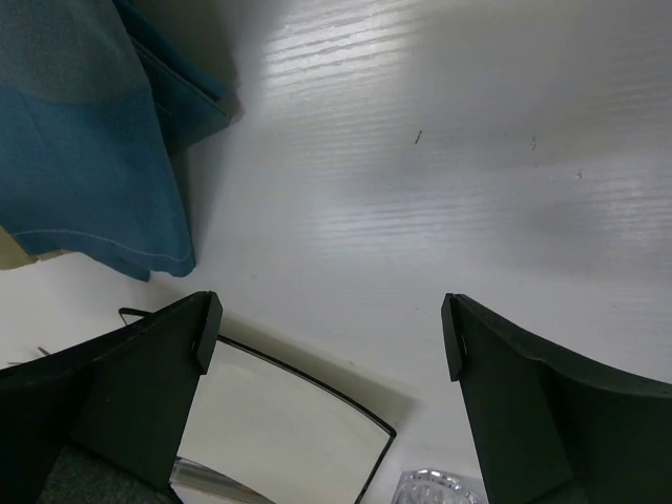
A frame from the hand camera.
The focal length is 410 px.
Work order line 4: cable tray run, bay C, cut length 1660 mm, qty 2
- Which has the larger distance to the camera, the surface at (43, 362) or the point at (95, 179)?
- the point at (95, 179)
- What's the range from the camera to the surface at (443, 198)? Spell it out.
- nineteen centimetres
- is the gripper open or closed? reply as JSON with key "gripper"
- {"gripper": "open"}
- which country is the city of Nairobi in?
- Kenya
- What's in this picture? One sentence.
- Two dark gripper fingers reach over a pale wood-grain surface with a blue cloth, a white dark-rimmed item and a clear shiny object at the edges.
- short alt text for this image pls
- Gripper above a pale tabletop
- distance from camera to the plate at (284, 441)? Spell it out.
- thirty-seven centimetres
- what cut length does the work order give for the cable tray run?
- 1660 mm
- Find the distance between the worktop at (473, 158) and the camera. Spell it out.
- seventeen centimetres
